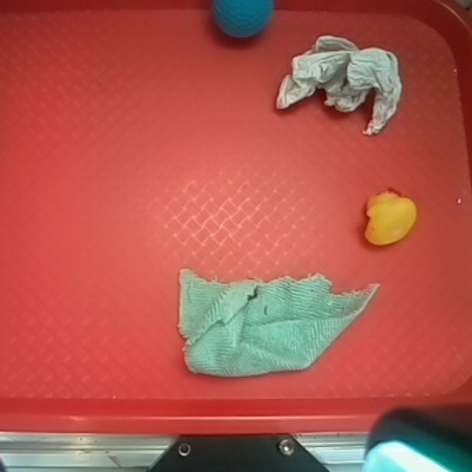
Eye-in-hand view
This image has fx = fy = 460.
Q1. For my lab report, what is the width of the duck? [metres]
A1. 0.032 m.

